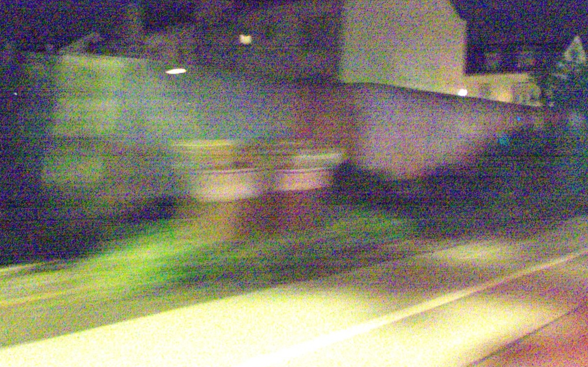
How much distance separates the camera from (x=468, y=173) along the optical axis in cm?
838

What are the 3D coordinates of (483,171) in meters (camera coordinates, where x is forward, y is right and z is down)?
(8.05, 3.00, -0.18)

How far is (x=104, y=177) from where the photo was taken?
17.7 feet

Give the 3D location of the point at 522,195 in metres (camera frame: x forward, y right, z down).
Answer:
(8.34, 3.74, 0.18)

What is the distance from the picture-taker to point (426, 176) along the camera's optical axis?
7.95m

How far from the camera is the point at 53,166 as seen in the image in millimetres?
6111

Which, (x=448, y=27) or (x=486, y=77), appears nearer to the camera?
(x=448, y=27)

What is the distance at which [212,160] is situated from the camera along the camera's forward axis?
4.71m

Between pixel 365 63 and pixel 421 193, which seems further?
pixel 365 63

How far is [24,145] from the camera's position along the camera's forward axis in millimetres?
6963

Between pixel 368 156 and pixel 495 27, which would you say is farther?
pixel 495 27

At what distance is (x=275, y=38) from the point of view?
24.8 metres

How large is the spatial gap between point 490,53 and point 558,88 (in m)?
23.2

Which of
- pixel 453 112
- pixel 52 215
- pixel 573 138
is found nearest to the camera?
pixel 52 215

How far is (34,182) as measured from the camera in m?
6.66

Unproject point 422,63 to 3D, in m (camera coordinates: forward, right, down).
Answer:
(25.29, 6.53, -5.83)

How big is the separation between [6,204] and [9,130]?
0.96 metres

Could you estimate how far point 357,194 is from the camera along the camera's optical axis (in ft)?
22.0

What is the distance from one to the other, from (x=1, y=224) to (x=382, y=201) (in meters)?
4.95

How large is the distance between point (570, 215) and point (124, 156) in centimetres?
682

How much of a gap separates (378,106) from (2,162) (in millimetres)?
5130

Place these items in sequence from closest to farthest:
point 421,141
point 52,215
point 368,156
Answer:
point 52,215, point 368,156, point 421,141

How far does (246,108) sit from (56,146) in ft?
7.44
